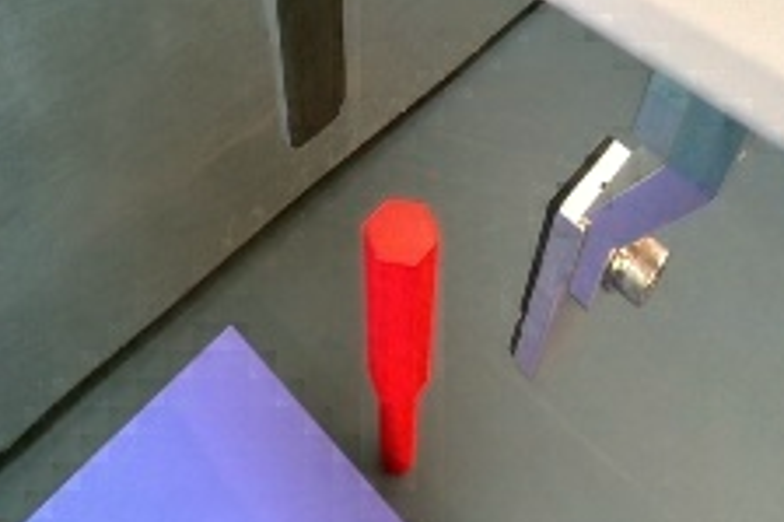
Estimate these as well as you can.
Give me the longest visible dimension of the bright red slim cylindrical peg located at (x=404, y=239). Roughly is fine. Tell me briefly.
Answer:
Probably 10 cm.
Work out how far the bright red slim cylindrical peg located at (x=404, y=239) is from the camera's viewpoint. Roughly is fine. Tell me briefly.
Answer:
Roughly 16 cm from the viewpoint.
width of the bright red slim cylindrical peg located at (x=404, y=239)? Roughly is fine. Tell me briefly.
Answer:
About 2 cm, judging by the image.
